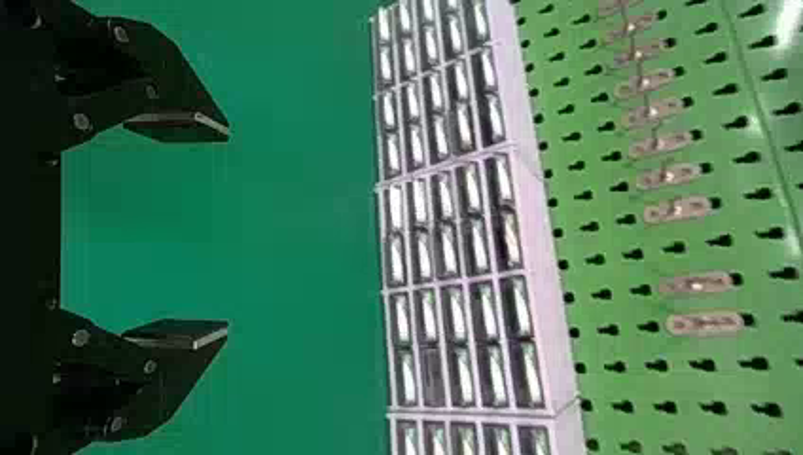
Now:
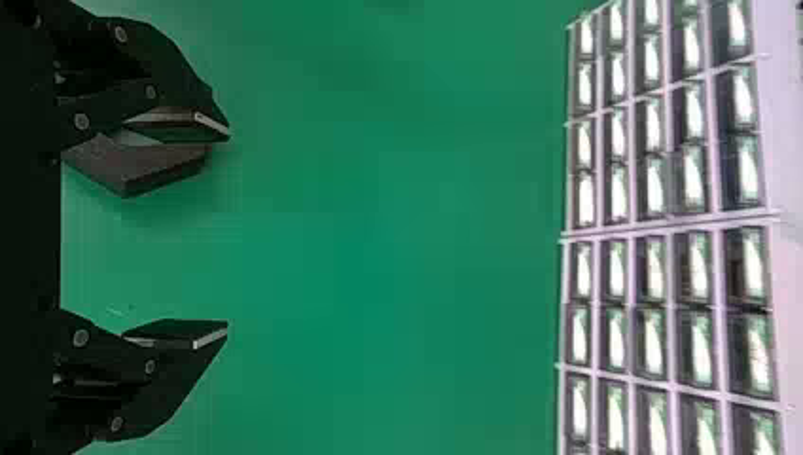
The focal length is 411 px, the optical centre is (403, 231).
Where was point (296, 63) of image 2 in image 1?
out of view
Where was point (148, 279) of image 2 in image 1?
out of view
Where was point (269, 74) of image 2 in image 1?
out of view
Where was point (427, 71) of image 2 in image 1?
[248, 25]
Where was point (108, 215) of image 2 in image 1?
out of view
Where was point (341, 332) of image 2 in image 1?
[178, 246]
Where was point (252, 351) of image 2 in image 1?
[77, 256]
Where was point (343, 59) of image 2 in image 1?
out of view
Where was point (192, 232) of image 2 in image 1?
out of view
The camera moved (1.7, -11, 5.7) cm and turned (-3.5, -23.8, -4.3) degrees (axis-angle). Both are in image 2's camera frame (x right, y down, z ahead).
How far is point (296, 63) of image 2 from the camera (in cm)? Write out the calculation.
In image 1: out of view, so can't triangulate
Depth ≈ 36.5 cm
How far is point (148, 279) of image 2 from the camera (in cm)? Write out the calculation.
In image 1: out of view, so can't triangulate
Depth ≈ 28.6 cm
